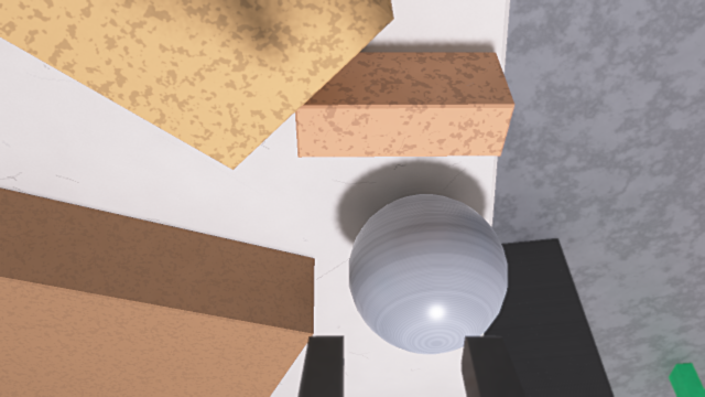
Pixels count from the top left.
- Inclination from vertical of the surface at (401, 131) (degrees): 90
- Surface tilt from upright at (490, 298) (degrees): 41
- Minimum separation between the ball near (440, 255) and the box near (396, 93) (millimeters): 32
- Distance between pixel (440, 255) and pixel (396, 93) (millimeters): 64
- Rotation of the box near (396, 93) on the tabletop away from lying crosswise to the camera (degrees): 1
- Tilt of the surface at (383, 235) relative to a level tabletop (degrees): 89
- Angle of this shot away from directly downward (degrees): 47
